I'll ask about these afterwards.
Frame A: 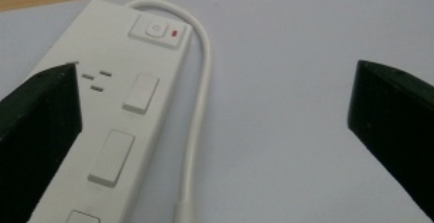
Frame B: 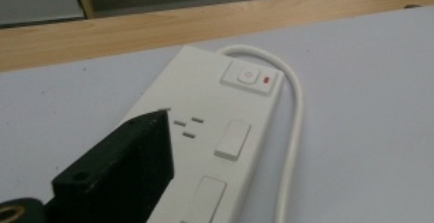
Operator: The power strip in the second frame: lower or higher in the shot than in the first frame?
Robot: lower
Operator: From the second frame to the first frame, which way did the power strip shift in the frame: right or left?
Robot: left
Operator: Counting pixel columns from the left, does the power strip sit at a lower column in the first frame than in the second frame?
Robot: yes
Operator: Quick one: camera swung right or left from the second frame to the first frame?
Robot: right
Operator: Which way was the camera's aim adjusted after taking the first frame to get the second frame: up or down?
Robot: up
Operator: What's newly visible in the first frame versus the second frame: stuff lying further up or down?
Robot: down
